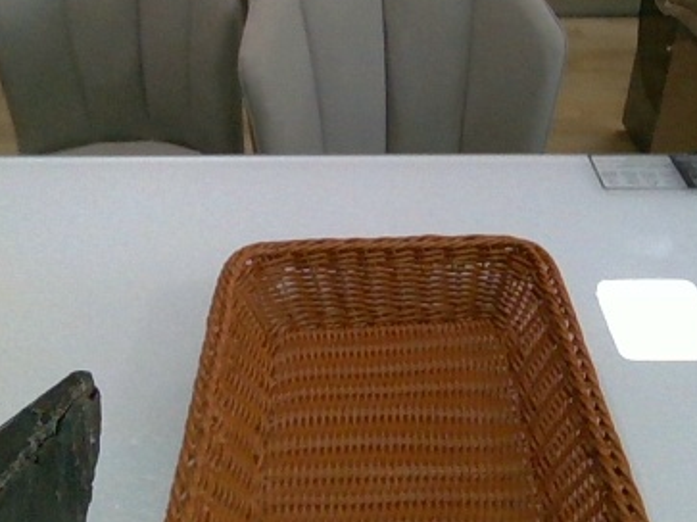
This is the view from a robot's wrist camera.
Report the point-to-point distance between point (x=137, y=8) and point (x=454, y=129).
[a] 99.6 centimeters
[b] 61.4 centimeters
[b] 61.4 centimeters
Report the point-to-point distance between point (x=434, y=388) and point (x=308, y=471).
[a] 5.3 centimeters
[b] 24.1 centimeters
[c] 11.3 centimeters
[c] 11.3 centimeters
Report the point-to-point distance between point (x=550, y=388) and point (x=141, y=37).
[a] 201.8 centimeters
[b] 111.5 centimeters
[b] 111.5 centimeters
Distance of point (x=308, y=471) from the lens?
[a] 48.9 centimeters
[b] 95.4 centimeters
[a] 48.9 centimeters
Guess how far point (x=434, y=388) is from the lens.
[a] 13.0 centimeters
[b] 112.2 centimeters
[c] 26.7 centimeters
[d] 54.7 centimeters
[d] 54.7 centimeters
